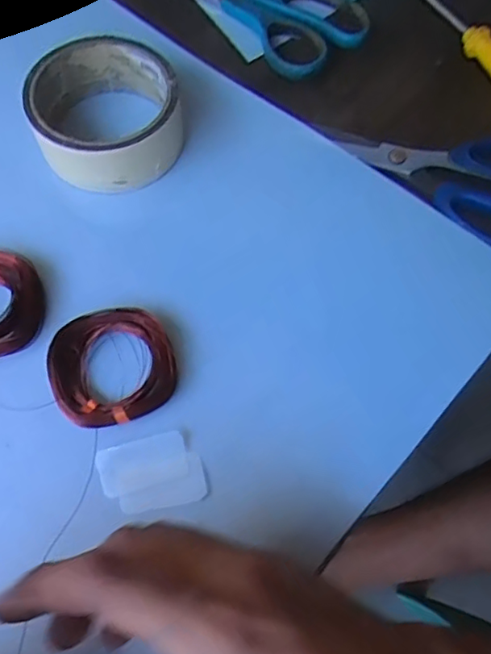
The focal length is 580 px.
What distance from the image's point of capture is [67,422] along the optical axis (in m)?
0.30

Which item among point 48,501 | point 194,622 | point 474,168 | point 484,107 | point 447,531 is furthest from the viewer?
point 447,531

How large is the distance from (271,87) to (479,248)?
18.8cm

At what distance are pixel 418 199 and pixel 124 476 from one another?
9.31 inches

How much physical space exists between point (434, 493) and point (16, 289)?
1.360 ft

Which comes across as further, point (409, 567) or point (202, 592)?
point (409, 567)

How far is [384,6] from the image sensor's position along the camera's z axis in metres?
0.43

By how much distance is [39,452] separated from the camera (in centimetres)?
29.1

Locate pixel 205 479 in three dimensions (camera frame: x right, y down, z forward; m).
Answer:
(-0.021, 0.078, 0.290)

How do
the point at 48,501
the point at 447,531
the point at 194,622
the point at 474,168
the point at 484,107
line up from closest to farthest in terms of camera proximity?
the point at 194,622 < the point at 48,501 < the point at 474,168 < the point at 484,107 < the point at 447,531

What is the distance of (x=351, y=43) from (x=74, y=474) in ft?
1.11

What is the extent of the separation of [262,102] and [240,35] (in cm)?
7.4

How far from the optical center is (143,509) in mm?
284

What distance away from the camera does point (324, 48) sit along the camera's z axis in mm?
406

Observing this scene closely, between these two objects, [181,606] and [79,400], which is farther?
[79,400]

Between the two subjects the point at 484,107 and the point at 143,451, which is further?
the point at 484,107

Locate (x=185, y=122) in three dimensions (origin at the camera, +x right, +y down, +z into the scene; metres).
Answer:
(-0.038, -0.129, 0.379)

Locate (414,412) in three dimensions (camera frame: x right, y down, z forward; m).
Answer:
(0.094, 0.048, 0.314)

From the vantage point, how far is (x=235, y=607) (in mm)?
189

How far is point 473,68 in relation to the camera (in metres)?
0.42

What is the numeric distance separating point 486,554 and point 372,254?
0.33 meters

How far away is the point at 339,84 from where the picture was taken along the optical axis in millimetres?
407

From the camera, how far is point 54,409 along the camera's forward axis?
298mm
